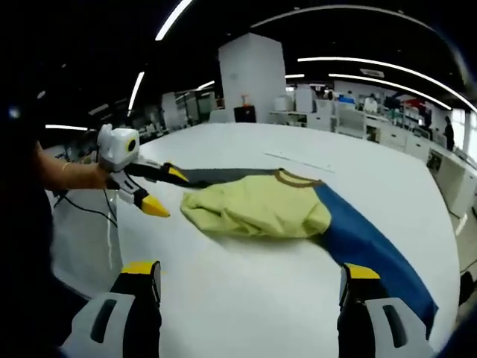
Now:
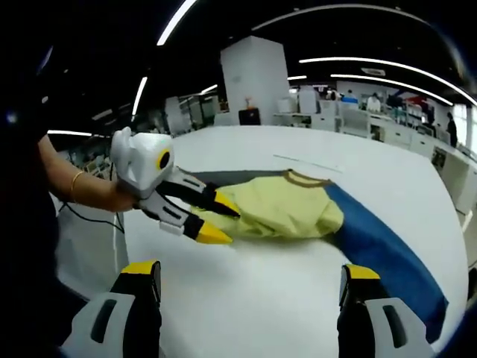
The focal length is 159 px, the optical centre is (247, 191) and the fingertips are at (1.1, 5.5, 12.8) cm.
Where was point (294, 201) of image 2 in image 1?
[282, 200]
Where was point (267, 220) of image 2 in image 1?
[253, 219]
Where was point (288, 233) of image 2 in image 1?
[274, 232]
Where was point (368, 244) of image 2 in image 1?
[356, 246]
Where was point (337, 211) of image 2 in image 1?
[324, 212]
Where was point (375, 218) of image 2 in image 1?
[364, 220]
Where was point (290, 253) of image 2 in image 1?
[277, 252]
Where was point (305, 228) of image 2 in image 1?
[291, 228]
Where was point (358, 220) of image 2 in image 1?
[346, 221]
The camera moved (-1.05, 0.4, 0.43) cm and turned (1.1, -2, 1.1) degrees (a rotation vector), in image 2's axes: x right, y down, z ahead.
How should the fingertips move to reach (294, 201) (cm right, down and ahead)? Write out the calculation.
In image 1: (282, 200)
Lens distortion: small
Without the rotation = (282, 200) rotated by (-1.1, 2, -1.1) degrees = (288, 202)
Disparity in x = 288 - 294 = -6 px, too small to triangulate
Estimated depth ≈ 28.3 cm
Right of the camera ≈ 8.6 cm
Down from the camera ≈ 1.8 cm
From the fingertips = (right, down, depth) - fingertips = (8.6, 1.8, 28.3) - (1.1, 5.5, 12.8) = (7.5, -3.7, 15.5) cm
Is that point where the fingertips would close? no
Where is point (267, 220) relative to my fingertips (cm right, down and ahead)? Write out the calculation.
In image 1: (253, 219)
Lens distortion: small
Without the rotation = (253, 219) rotated by (-1.1, 2, -1.1) degrees = (259, 222)
Disparity in x = 259 - 267 = -8 px, too small to triangulate
Estimated depth ≈ 23.8 cm
Right of the camera ≈ 3.0 cm
Down from the camera ≈ 4.5 cm
From the fingertips = (right, down, depth) - fingertips = (3.0, 4.5, 23.8) - (1.1, 5.5, 12.8) = (1.9, -1.0, 11.0) cm
Is that point where the fingertips would close? no
